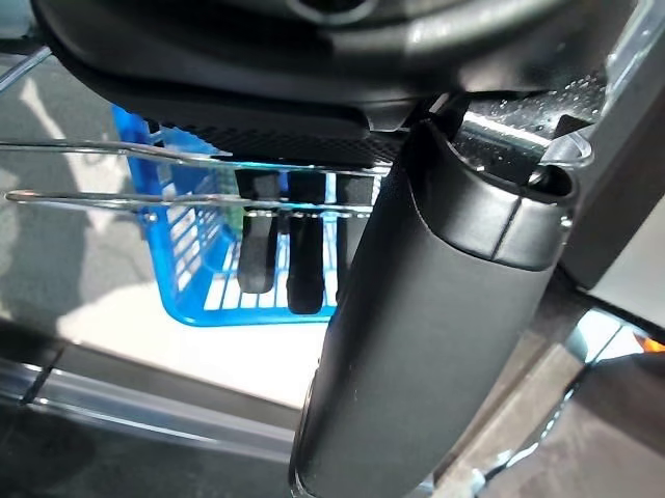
Where along the depth axis is the spot at pixel <537, 425>, counting from the camera?
[a] 53 inches
[b] 34 inches
Answer: [b]
Where along the depth axis is the spot at pixel <637, 233>, counting from the camera?
[a] 27 inches
[b] 47 inches
[c] 81 inches
Answer: [a]
Where along the depth axis is the spot at pixel <7, 173>, counting from the camera?
[a] 18 inches
[b] 39 inches
Answer: [a]
Where along the depth axis is the spot at pixel <9, 222>, counting from the camera?
[a] 18 inches
[b] 8 inches
Answer: [a]
Where along the depth axis is the spot at pixel <514, 399>, counting from the camera?
[a] 31 inches
[b] 8 inches
[c] 16 inches
[d] 4 inches
Answer: [a]
Where along the depth axis is the spot at pixel <636, 103>, counting from the camera?
[a] 9 inches
[b] 5 inches
[c] 23 inches
[d] 14 inches
Answer: [c]
Tell me the distance between the camera and the spot at pixel <578, 257>.
[a] 27 inches
[b] 18 inches
[c] 12 inches
[d] 8 inches
Answer: [a]
